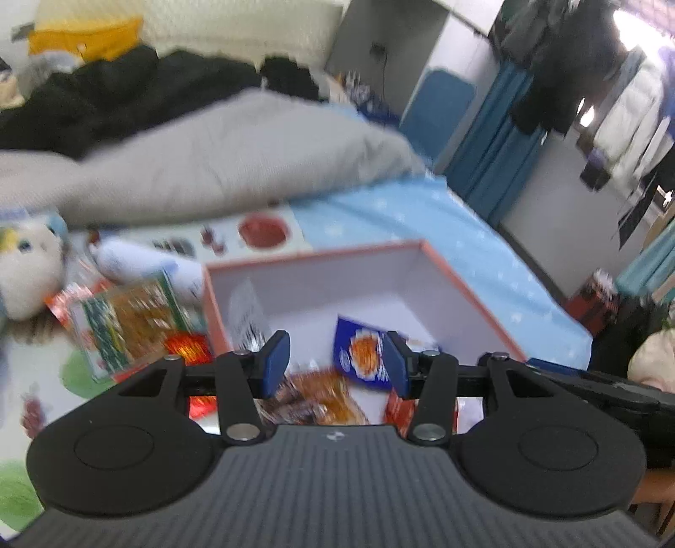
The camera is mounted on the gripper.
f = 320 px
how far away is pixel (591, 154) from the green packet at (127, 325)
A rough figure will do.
About 57 in apart.
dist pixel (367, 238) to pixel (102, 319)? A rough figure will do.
About 20 in.
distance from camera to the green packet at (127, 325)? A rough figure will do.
The green packet at (127, 325) sits about 13 in away.
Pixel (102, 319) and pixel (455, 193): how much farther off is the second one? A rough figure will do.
Just about 84 in.
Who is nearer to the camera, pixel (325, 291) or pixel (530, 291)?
Pixel (325, 291), by the look of it.
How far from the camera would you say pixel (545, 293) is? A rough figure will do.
The depth is 30 in.
